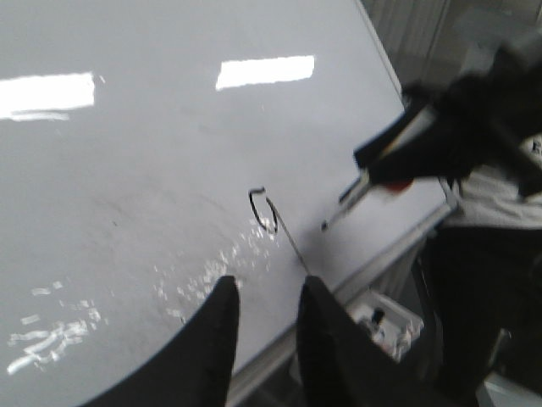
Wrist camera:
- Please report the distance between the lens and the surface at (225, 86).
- Roughly 40.4 cm.
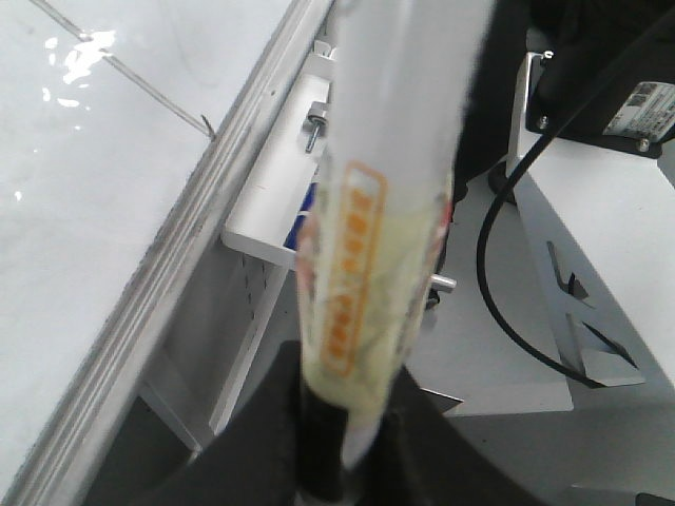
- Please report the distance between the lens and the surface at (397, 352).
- Roughly 8.0 cm.
